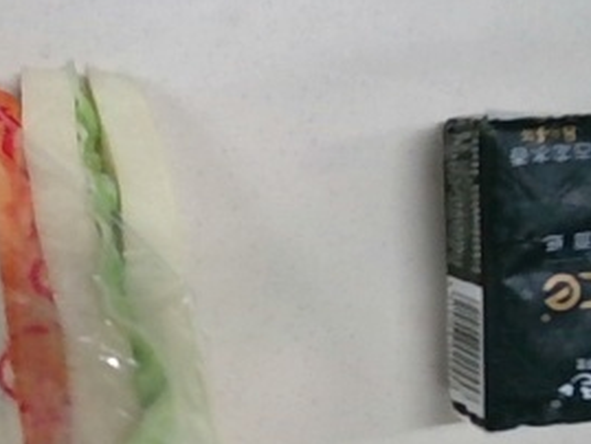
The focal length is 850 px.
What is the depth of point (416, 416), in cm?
22.3
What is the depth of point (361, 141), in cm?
21.0
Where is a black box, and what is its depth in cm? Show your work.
Location: (572, 207)
Edges: (571, 117), (578, 421)
Apparent span = sqrt((578 - 571)**2 + (421 - 117)**2) = 304 px
True span ~ 7.0 cm
Distance = focal length * true span / apparent span = 850 * 7.0 / 304 = 19.6 cm
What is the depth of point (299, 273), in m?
0.213
